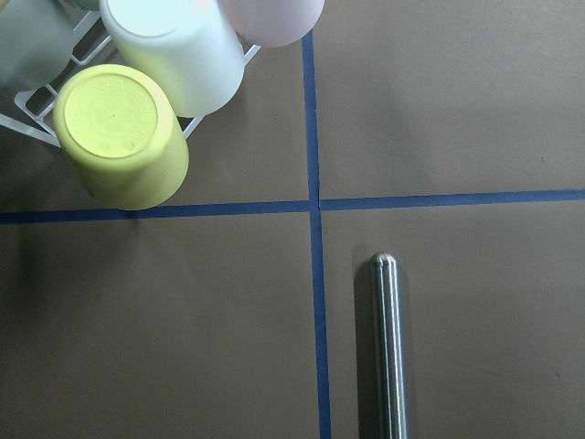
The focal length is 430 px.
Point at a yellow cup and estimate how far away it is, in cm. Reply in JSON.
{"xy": [121, 137], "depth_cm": 21.4}
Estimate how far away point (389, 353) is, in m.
0.351
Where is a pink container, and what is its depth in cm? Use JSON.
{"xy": [269, 23], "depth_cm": 27.2}
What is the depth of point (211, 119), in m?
0.371
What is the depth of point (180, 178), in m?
0.278
